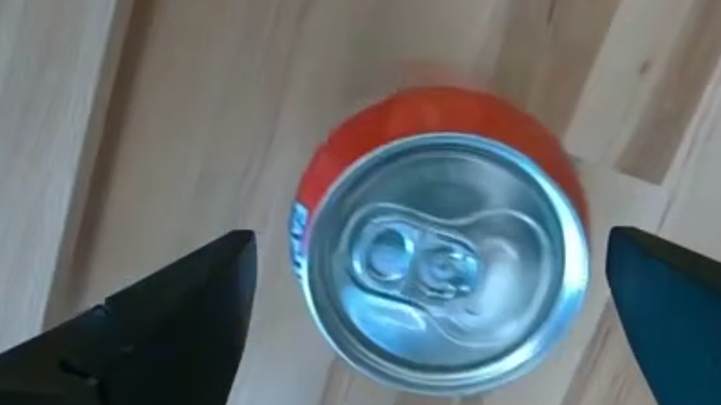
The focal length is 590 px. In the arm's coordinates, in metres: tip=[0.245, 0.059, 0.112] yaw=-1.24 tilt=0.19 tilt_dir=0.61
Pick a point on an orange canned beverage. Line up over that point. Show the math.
Orange canned beverage: at (445, 259)
Going straight down, the gripper lands at: (437, 254)
Gap right in the image ≈ 0.001 m
Gap up in the image ≈ 0.000 m
Image right, in the arm's axes = (cos(yaw), sin(yaw)) = (cos(-1.24), sin(-1.24)) = (0.325, -0.946)
Image up, in the arm's axes = (-sin(yaw), cos(yaw)) = (0.946, 0.325)
Move = gap right × image right + gap up × image up = 0.001 × (0.325, -0.946) + 0.000 × (0.946, 0.325) = (0.000, -0.001) m
Goal = tip + move = (0.245, 0.059) + (0.000, -0.001) = (0.245, 0.058) m
Length of the move = √(0.000² + (-0.001)²) = 0.001 m
Lined up before moving (within 0.02 m)? 0.001 < 0.02, so yes
